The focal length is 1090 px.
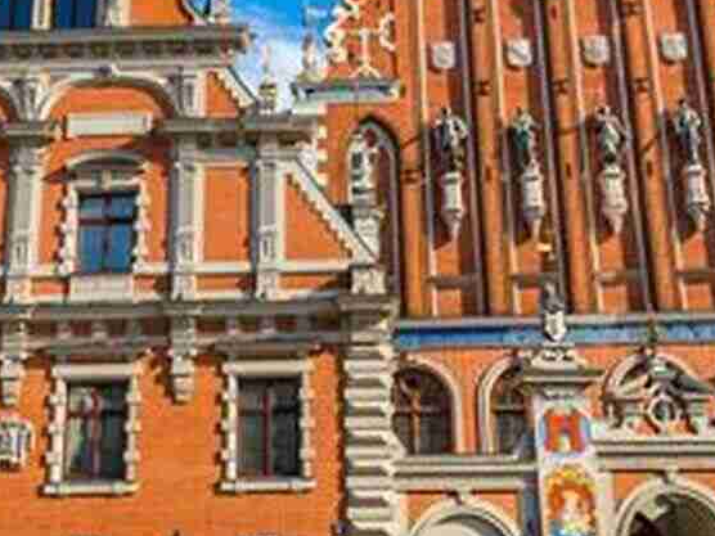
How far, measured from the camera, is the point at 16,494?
18673 mm

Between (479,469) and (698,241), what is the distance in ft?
36.0

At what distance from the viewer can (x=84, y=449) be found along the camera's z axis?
19.0 metres

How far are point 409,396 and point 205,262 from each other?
7768 millimetres

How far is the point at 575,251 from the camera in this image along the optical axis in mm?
26818

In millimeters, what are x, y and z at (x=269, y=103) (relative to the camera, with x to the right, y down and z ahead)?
(-1725, -3218, 21150)

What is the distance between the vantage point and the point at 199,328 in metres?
19.5

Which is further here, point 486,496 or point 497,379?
point 497,379

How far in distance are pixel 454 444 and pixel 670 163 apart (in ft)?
29.5

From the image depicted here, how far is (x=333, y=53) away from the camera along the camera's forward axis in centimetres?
2870

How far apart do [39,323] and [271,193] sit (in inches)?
191

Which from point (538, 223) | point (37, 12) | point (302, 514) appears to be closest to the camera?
point (302, 514)

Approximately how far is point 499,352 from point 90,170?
35.1 feet

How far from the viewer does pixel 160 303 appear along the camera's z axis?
19.4 m

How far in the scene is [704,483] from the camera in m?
18.9

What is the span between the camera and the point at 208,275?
19902mm

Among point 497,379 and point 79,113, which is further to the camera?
point 497,379

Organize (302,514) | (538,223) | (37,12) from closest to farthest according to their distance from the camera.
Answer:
(302,514)
(37,12)
(538,223)

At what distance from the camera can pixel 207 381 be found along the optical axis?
19.3 meters

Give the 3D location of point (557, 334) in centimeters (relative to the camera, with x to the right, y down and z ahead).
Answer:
(354, 117, 1970)

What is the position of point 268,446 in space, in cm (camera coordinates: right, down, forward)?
(-156, 307, 1902)

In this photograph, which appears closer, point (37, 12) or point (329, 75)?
point (37, 12)

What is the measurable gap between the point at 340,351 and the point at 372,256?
1.92m
